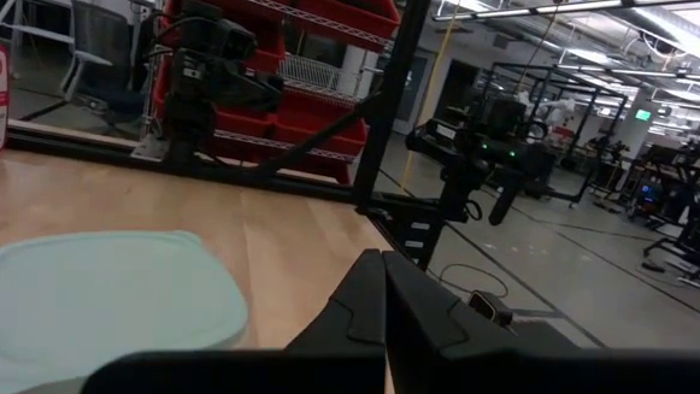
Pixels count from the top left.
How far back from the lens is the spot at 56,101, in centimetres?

311.3 centimetres.

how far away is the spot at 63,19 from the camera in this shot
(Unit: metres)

3.674 metres.

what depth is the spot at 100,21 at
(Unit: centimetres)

311.3 centimetres.

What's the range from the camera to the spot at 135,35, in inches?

133.0 inches.

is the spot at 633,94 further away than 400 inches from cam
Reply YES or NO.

NO.

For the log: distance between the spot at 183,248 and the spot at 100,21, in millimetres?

3651 millimetres.

